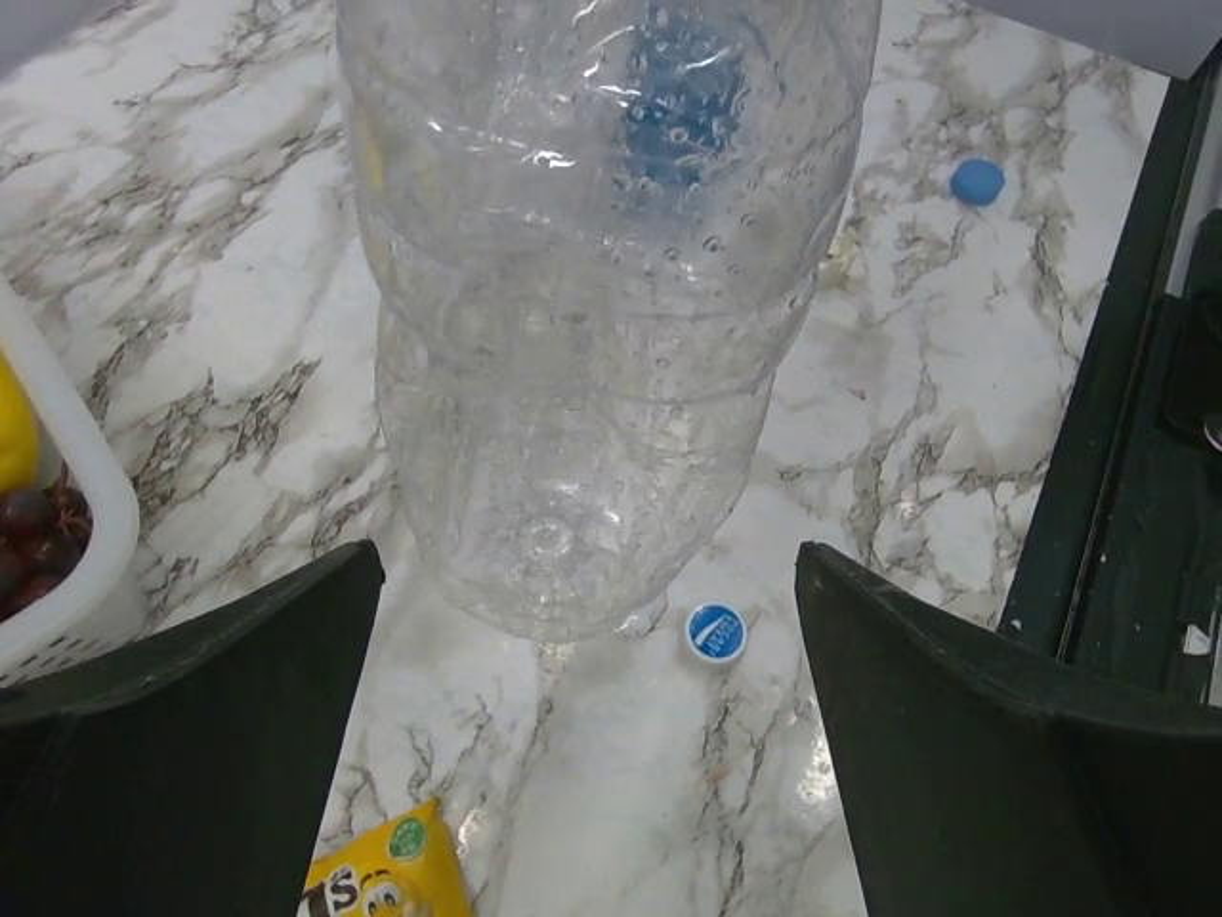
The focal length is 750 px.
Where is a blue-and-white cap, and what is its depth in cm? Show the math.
Location: (716, 633)
Edge pixels: (694, 610), (738, 654)
Size in pixels = √((738 - 694)² + (654 - 610)²) = 62 px
True size ≈ 2.8 cm
Distance = focal length · true size / size in pixels = 750 · 2.8 / 62 = 33.9 cm
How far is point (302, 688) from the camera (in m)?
0.116
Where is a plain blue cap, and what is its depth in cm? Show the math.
Location: (978, 182)
Edge pixels: (951, 174), (1002, 191)
Size in pixels = √((1002 - 951)² + (191 - 174)²) = 54 px
True size ≈ 3.5 cm
Distance = focal length · true size / size in pixels = 750 · 3.5 / 54 = 48.6 cm
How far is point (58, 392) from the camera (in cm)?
27.2
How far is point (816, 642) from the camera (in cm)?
13.6
